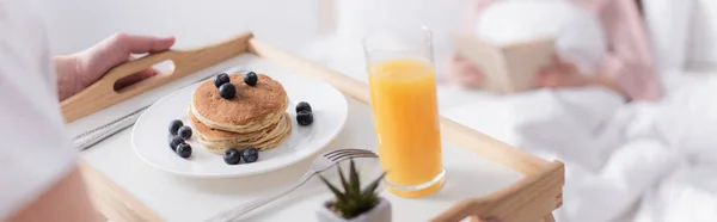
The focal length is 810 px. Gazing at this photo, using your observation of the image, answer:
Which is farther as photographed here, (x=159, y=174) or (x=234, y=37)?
(x=234, y=37)

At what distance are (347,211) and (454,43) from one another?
1308mm

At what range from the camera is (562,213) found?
1.46 metres

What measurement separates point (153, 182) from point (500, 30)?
45.0 inches

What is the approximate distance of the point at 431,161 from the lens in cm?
93

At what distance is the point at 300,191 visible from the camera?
3.15ft

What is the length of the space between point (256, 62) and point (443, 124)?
15.9 inches

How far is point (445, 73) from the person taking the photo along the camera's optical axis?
1.99 metres

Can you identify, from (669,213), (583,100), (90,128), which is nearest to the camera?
(90,128)

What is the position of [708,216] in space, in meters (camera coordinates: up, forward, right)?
(-0.18, 1.40, 0.60)

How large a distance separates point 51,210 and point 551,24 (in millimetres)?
1453

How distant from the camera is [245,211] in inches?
36.3

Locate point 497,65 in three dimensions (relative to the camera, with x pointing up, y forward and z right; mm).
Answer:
(105, 1859, 319)

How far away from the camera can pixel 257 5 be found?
2527 mm

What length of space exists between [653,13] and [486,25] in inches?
15.6

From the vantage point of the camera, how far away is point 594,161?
1.63 metres

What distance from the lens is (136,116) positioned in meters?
1.18

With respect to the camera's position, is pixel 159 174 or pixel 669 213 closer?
pixel 159 174

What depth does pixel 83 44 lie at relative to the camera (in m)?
2.21

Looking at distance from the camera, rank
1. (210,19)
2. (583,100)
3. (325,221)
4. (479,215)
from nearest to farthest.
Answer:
(325,221), (479,215), (583,100), (210,19)

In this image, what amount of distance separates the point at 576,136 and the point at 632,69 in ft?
1.27

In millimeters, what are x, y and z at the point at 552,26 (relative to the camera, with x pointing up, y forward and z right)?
(200, 1931, 461)

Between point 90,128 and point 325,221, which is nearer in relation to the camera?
point 325,221
